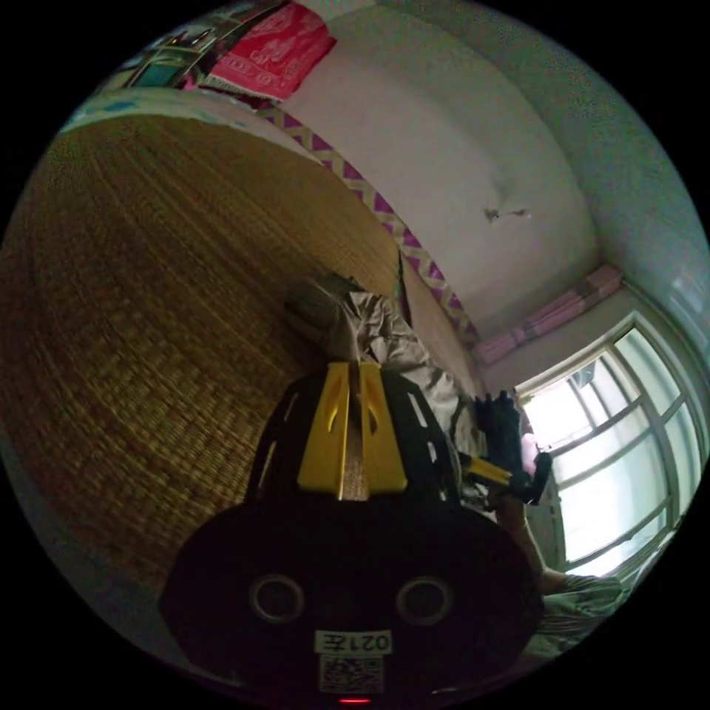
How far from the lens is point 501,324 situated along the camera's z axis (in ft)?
7.870

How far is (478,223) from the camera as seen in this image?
1.706 metres

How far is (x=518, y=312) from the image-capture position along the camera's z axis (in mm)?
2241

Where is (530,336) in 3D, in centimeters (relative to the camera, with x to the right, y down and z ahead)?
(209.9, -31.3, 205.2)

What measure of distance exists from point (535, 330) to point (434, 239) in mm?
1634

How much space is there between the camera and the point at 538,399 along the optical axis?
1.863 metres

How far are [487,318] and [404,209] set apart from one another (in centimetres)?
167.4

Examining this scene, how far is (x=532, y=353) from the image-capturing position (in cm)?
199.9

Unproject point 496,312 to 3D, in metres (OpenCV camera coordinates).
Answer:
(1.758, -0.632, 2.313)

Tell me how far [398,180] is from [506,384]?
2485mm

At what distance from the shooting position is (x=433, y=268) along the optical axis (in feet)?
6.939

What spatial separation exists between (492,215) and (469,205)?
28.7 cm

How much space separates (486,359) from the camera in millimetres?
2376

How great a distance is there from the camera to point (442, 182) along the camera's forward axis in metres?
1.503

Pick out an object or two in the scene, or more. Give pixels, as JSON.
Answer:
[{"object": "cloth", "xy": [384, 325]}]
